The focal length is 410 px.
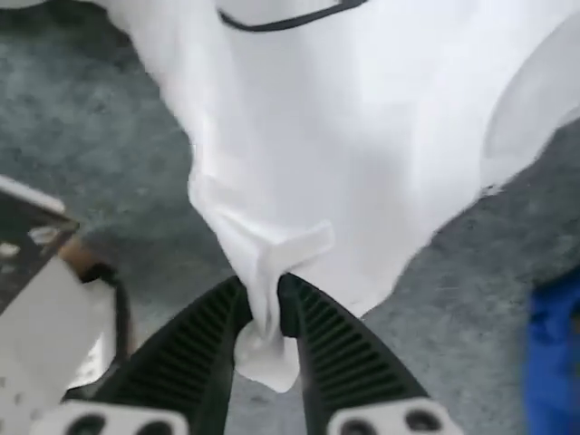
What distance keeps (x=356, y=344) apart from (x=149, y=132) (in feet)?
0.41

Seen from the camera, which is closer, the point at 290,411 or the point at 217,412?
the point at 217,412

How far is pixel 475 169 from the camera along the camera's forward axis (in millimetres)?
172

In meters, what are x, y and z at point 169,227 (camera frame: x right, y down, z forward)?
(-0.055, 0.006, 0.194)

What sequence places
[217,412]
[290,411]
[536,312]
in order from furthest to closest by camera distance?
[290,411] > [536,312] > [217,412]

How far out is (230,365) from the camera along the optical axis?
0.10m

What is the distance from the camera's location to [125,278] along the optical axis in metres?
0.21

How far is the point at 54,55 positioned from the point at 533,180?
208mm

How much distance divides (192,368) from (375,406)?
0.128ft

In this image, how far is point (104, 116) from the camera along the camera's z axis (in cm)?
17.2

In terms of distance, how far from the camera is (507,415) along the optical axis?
0.25m

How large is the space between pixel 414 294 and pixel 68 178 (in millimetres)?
174

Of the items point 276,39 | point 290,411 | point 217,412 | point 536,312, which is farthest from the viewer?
point 290,411

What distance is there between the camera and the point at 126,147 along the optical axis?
0.583 ft

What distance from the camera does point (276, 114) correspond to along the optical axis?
0.16 metres

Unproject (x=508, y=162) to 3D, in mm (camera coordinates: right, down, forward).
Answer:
(94, -22, 174)

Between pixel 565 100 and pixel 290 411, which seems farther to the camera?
pixel 290 411

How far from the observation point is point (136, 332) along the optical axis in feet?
0.72

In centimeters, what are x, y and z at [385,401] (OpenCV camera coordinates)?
(2.0, 3.7, 8.1)

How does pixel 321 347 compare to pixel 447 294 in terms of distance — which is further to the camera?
pixel 447 294

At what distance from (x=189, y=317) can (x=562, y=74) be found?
0.542 ft

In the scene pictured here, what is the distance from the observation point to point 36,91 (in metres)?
0.17

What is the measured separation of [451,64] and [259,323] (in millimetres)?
118
